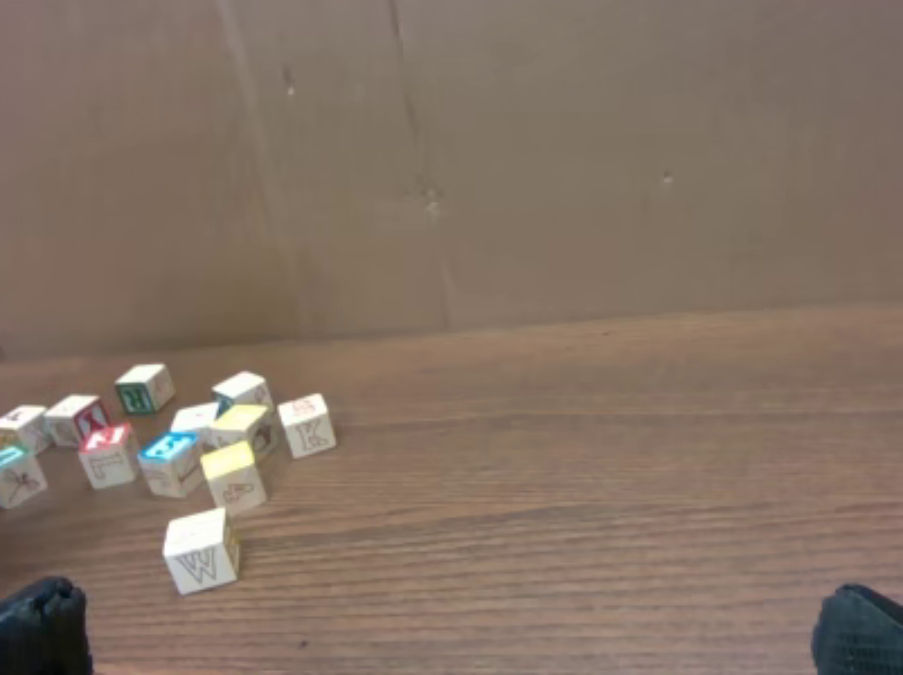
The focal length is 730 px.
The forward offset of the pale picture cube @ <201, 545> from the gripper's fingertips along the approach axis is 23.1 cm.
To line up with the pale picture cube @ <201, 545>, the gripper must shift left.
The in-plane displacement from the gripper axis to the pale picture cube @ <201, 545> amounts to 14.1 cm to the left and 17.8 cm down.
